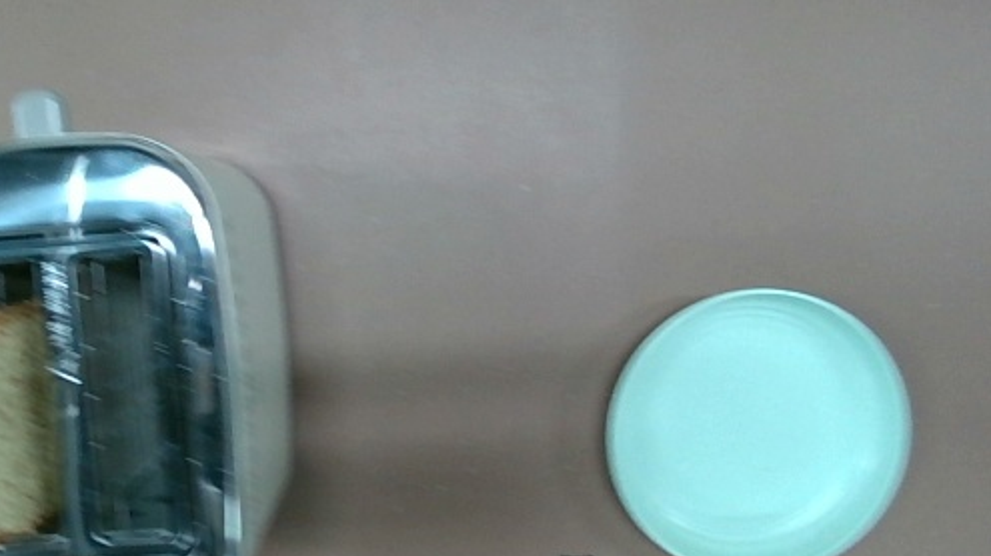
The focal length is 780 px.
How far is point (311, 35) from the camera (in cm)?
53.0
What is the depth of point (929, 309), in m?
0.53
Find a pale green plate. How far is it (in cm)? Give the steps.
Pixel: (759, 427)
Edges: (607, 433), (909, 433)
Size in the image = 909 - 607 = 302 px
Physical size: about 20.3 cm
Distance = focal length * physical size / size in the image = 780 * 20.3 / 302 = 52.4 cm
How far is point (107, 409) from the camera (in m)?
0.39
